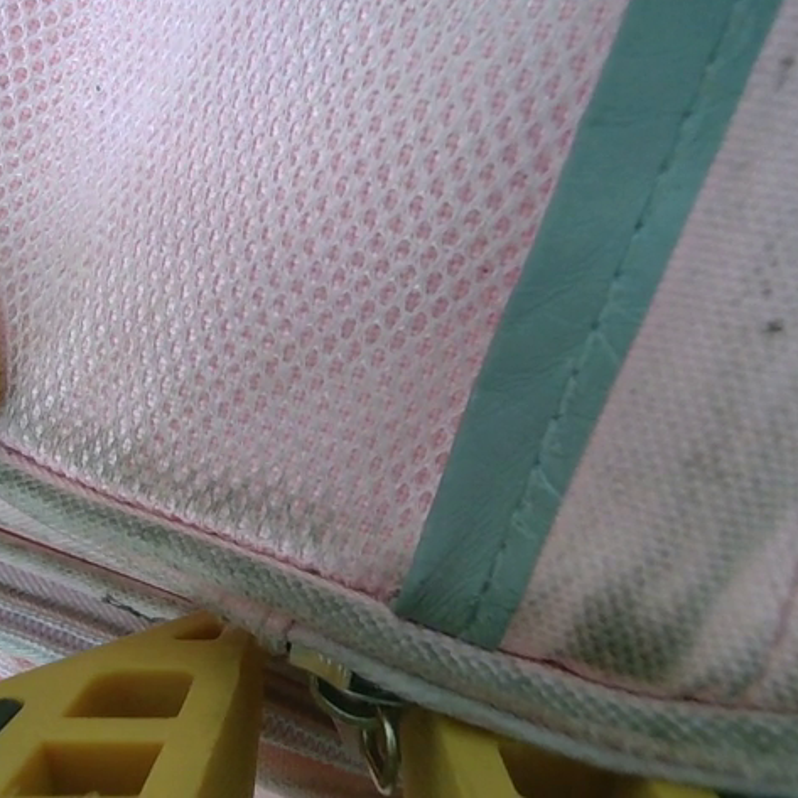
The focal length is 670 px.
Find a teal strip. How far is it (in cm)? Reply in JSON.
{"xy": [584, 377], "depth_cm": 6.1}
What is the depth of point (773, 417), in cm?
6.1
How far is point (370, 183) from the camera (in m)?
0.065
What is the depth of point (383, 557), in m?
0.068
